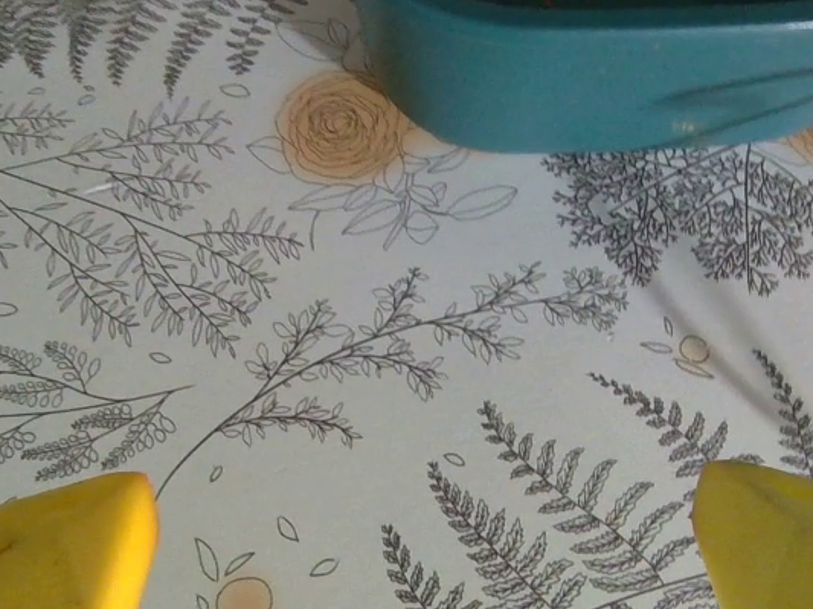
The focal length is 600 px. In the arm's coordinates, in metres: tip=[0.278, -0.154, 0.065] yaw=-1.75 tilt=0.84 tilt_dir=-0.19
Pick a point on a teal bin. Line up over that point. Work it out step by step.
Teal bin: at (604, 66)
Spot straight below the gripper: (420, 507)
Offset right in the picture ≈ 0.039 m
Offset up in the picture ≈ 0.082 m
Picture right, in the arm's axes = (cos(yaw), sin(yaw)) = (cos(-1.75), sin(-1.75)) = (-0.178, -0.984)
Picture up, in the arm's axes = (-sin(yaw), cos(yaw)) = (0.984, -0.178)
Move = offset right · picture right + offset up · picture up = 0.039 · (-0.178, -0.984) + 0.082 · (0.984, -0.178) = (0.074, -0.053) m
Target = tip + move = (0.278, -0.154) + (0.074, -0.053) = (0.352, -0.207) m
Distance to move = √(0.074² + (-0.053)²) = 0.091 m
Lined up before moving (within 0.02 m)? 0.091 ≥ 0.02, so no
